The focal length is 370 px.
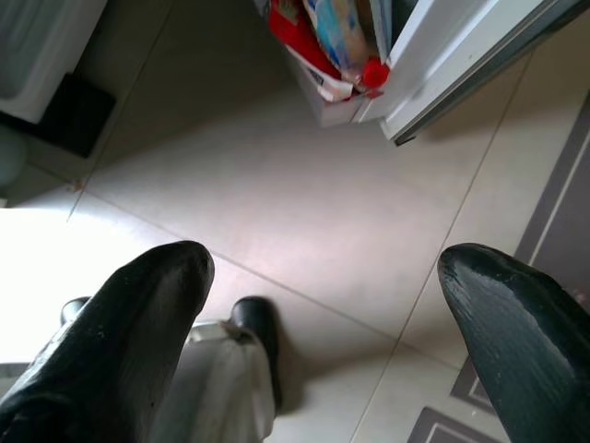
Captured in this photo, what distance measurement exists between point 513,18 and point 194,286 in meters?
0.296

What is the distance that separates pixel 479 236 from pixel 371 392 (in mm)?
315

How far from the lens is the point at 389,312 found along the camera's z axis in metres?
0.615

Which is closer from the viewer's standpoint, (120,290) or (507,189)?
(120,290)

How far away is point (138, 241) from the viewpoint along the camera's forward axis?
0.618m

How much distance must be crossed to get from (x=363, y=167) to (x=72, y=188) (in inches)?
19.11

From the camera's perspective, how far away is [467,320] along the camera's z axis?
0.285ft

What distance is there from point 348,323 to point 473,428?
0.881ft

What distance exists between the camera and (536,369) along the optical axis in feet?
0.215

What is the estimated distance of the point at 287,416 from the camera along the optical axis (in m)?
0.617

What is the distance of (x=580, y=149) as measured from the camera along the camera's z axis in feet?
2.030

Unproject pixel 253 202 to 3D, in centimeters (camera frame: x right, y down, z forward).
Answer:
(-7.0, -2.6, 61.7)

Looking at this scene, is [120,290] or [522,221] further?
[522,221]

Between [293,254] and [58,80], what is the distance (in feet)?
1.495

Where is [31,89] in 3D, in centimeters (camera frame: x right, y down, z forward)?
(-38.7, -19.0, 54.4)

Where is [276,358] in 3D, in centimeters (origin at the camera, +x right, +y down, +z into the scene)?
(-3.1, 22.9, 60.8)

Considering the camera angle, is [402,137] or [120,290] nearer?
[120,290]

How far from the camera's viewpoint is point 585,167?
2.029 feet

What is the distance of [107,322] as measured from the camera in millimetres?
62

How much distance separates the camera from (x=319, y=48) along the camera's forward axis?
370 millimetres

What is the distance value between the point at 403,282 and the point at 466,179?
202 millimetres
